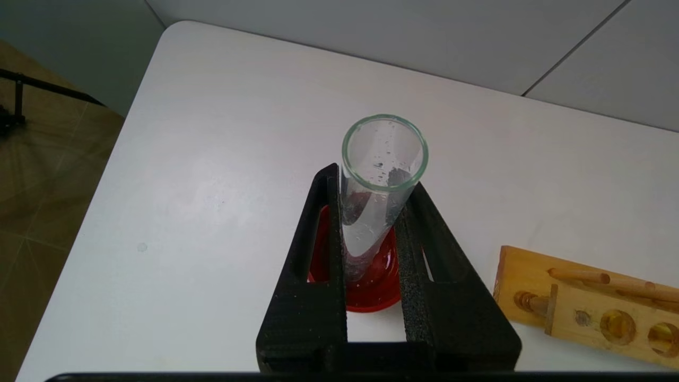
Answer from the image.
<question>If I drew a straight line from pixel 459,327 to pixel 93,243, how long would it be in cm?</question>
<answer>36.4 centimetres.</answer>
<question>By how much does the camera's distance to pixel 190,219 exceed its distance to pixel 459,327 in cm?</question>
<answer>25.9 centimetres.</answer>
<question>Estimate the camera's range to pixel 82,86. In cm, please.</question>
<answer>79.6 centimetres.</answer>
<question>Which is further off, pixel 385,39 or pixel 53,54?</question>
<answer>Pixel 53,54.</answer>
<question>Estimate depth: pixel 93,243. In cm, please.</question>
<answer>32.5 centimetres.</answer>
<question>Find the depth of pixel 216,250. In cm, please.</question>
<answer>32.2 centimetres.</answer>
